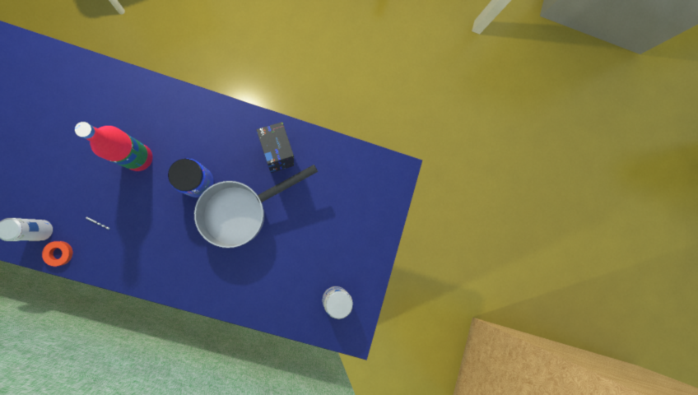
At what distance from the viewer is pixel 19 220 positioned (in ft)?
3.159

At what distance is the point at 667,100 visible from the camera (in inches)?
84.92

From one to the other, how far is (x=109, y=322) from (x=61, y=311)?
0.426 feet

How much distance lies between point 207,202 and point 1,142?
0.549 m

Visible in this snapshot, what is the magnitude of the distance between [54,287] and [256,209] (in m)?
0.805

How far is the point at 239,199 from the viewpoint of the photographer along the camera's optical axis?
3.774 feet

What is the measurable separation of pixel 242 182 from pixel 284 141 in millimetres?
213

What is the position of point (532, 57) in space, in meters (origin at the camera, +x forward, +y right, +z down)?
(2.073, 0.922, -0.703)

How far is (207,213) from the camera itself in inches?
44.69

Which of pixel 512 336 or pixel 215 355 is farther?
pixel 512 336

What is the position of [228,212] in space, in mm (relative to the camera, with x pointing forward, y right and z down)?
(1143, -333, 42)

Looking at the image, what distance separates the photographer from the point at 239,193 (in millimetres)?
1152

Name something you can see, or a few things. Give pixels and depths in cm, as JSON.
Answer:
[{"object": "can", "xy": [25, 230], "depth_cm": 96.6}, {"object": "box", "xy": [276, 146], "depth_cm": 102.4}, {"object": "bottle", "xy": [116, 146], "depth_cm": 92.7}, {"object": "jar", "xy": [189, 177], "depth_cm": 100.8}]

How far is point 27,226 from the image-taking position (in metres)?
0.976

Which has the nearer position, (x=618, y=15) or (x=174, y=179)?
(x=174, y=179)

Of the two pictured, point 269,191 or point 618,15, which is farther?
point 618,15

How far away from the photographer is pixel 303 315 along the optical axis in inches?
45.25

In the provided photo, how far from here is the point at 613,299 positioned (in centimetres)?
201.2
